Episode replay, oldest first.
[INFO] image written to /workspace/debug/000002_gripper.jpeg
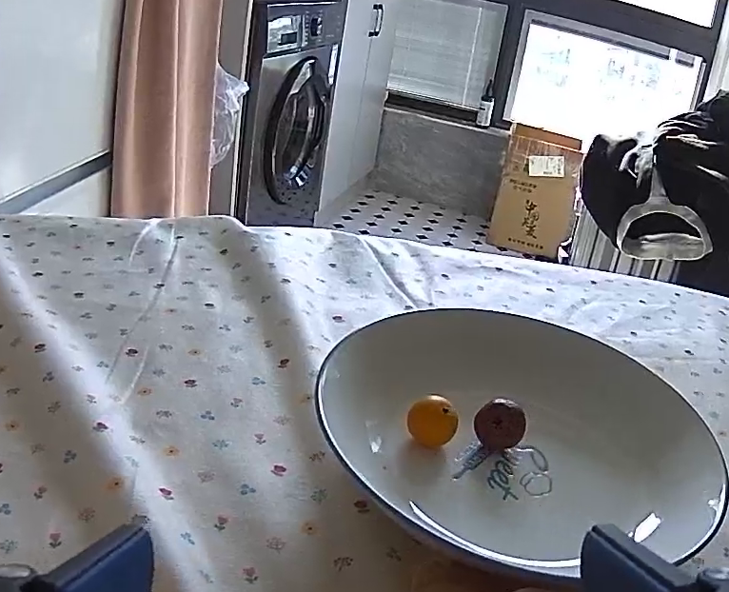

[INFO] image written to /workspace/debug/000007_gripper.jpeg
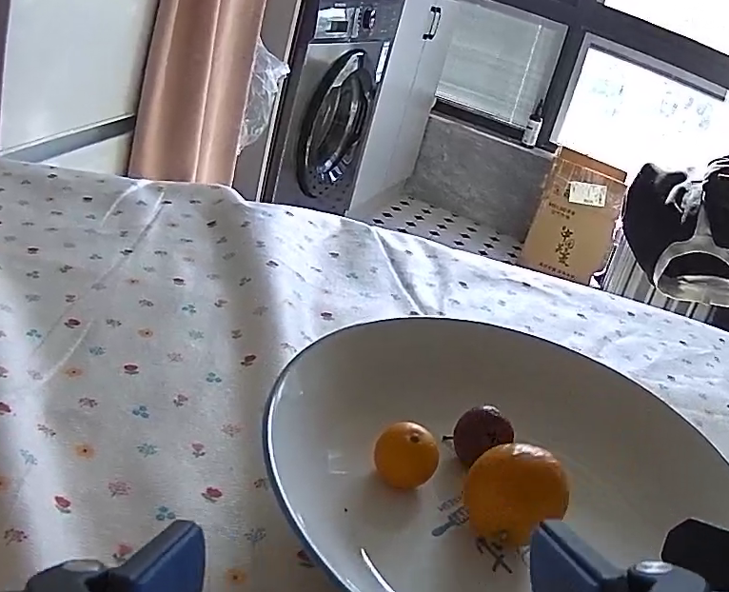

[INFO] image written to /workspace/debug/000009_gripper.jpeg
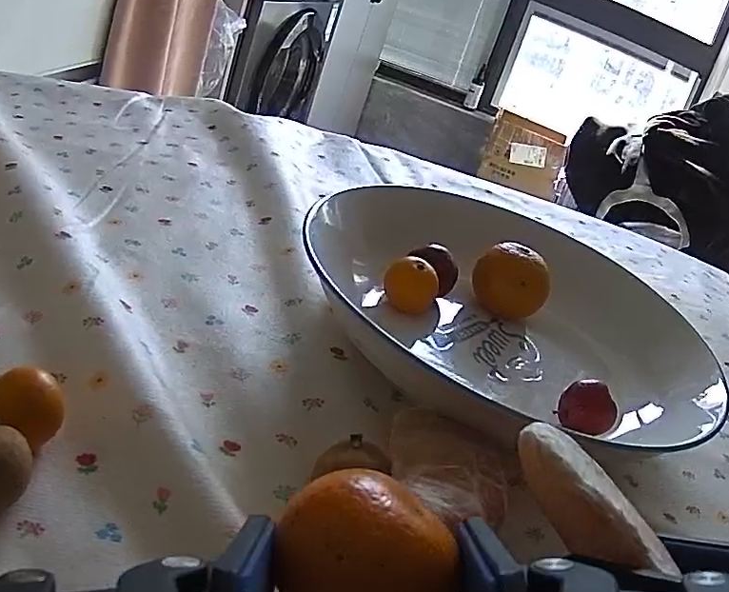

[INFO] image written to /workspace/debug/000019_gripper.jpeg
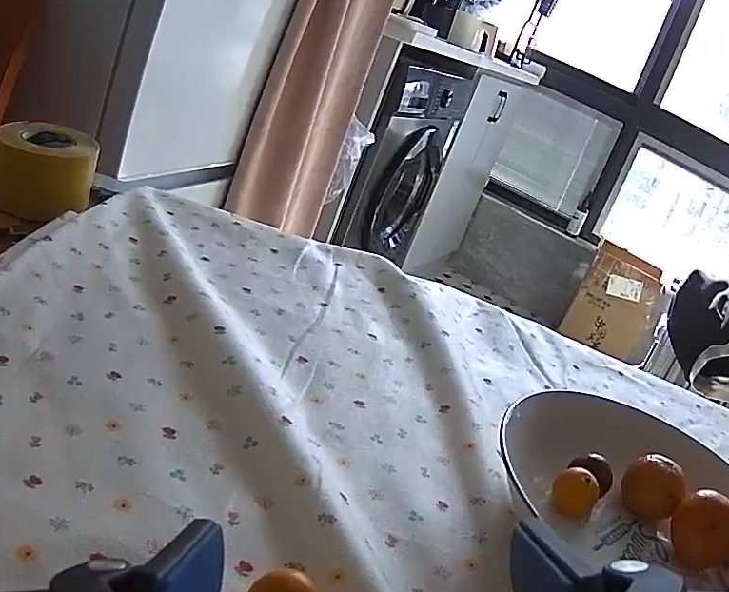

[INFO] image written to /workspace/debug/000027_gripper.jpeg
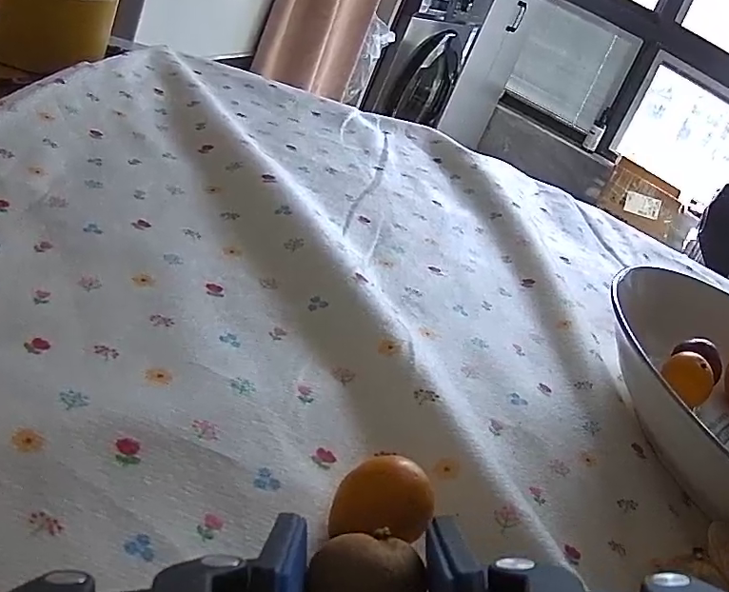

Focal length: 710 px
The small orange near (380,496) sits 0.17m from the camera.
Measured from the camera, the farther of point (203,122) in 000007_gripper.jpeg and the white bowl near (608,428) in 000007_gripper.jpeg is point (203,122) in 000007_gripper.jpeg.
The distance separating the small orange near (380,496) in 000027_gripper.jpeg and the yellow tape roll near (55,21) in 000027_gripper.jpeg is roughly 0.35m.
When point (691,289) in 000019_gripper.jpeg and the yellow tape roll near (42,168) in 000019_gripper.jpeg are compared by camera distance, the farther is point (691,289) in 000019_gripper.jpeg.
